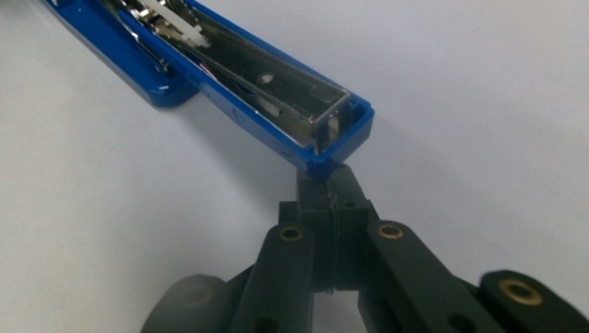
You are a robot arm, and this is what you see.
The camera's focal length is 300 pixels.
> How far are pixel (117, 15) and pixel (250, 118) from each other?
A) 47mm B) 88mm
B)
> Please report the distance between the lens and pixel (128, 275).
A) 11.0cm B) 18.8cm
A)
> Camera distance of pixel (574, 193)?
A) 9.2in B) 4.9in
B)
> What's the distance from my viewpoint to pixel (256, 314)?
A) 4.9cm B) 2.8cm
A)
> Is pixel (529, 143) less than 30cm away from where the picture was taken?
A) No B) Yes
B)
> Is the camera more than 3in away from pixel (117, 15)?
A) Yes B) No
A)
